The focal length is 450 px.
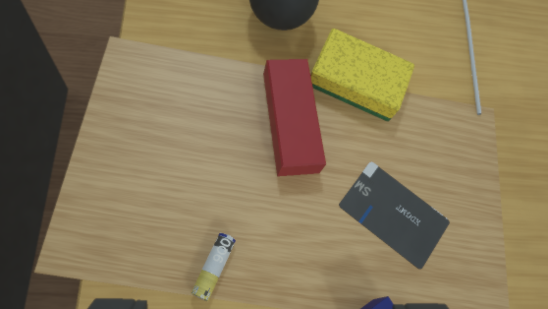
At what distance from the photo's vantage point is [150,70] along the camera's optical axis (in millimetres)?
406

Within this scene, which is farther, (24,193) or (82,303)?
(24,193)

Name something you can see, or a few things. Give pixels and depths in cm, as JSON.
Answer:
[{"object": "sponge", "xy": [361, 75], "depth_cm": 40.8}, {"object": "battery", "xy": [213, 267], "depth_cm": 33.7}, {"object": "card", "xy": [395, 215], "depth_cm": 39.0}, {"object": "ball", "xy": [284, 0], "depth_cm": 39.1}, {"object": "block", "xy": [293, 117], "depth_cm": 38.1}]

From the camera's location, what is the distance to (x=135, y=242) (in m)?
0.349

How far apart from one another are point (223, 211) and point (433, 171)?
0.636ft

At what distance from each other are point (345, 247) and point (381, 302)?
5.7 centimetres

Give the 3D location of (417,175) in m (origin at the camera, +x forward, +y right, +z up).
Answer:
(0.408, 0.129, -0.019)

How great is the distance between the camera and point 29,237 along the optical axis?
1.130m

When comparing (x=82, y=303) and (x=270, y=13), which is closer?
(x=82, y=303)

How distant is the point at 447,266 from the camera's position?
0.381 meters

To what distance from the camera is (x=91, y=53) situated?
1.414 metres

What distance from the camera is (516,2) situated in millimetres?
507

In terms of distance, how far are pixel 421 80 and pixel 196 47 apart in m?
0.222

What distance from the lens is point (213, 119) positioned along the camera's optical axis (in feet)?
1.305

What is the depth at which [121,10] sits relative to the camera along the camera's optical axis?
4.889ft

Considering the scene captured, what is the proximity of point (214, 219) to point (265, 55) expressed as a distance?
6.56 inches

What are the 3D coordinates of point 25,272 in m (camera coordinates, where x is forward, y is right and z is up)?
(1.112, -0.621, -0.292)
